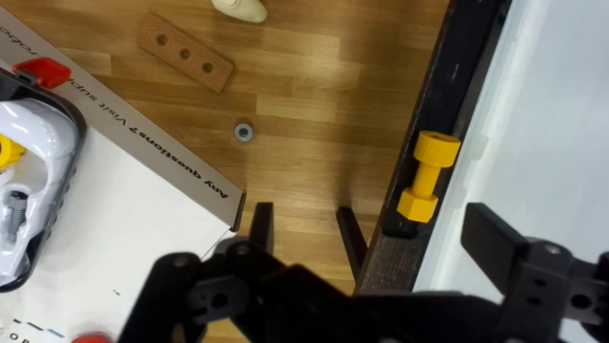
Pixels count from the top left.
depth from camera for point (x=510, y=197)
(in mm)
286 millimeters
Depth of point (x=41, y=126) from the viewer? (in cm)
31.1 centimeters
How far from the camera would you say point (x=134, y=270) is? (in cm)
42.9 centimeters
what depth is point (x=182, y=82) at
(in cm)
46.3 centimeters
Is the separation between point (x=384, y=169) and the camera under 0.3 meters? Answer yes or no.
no
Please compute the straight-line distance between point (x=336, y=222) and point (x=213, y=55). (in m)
0.300 meters
